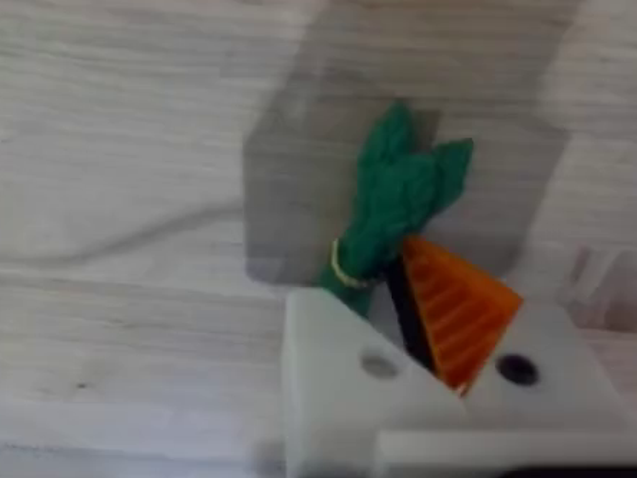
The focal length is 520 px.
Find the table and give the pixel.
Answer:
(22, 132)

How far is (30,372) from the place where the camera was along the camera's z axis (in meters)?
0.216

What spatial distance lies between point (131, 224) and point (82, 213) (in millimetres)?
17

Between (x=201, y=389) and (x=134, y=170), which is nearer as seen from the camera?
(x=134, y=170)

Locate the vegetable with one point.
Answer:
(395,197)

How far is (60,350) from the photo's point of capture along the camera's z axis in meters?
0.215

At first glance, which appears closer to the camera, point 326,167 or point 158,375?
point 326,167

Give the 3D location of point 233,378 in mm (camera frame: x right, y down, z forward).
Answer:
(-39, 63, 234)

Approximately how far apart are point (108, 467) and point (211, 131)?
0.637 ft

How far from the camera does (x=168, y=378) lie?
0.230 meters

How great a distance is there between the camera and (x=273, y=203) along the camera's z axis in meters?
0.180

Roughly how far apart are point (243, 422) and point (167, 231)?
0.378 feet

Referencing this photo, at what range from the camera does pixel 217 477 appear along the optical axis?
27.1cm

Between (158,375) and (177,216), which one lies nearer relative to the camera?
(177,216)

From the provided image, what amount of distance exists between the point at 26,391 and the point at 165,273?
0.314 feet

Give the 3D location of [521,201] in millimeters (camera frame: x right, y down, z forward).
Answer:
(77, -14, 211)

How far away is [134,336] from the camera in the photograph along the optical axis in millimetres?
214

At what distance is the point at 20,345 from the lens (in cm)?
21.0

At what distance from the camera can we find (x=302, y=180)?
0.176m
